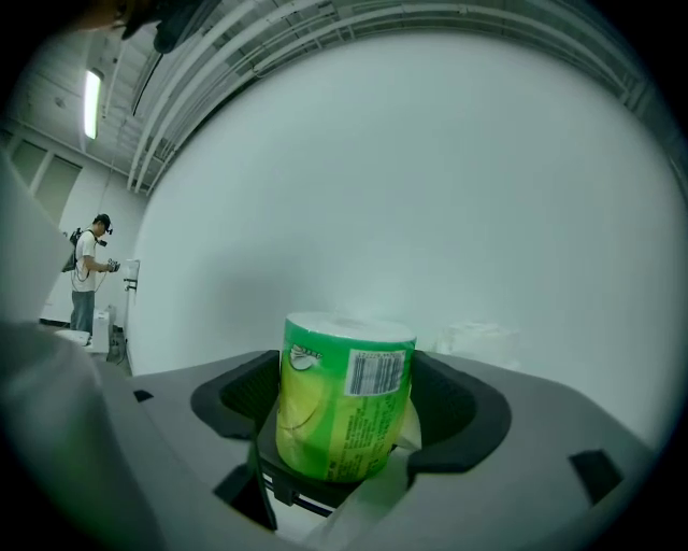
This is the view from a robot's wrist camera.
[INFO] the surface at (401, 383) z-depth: 7 centimetres
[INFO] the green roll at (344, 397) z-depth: 6 centimetres
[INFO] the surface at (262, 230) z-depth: 21 centimetres
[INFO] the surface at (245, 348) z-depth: 19 centimetres
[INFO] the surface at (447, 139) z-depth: 14 centimetres
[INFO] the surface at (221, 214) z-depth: 27 centimetres
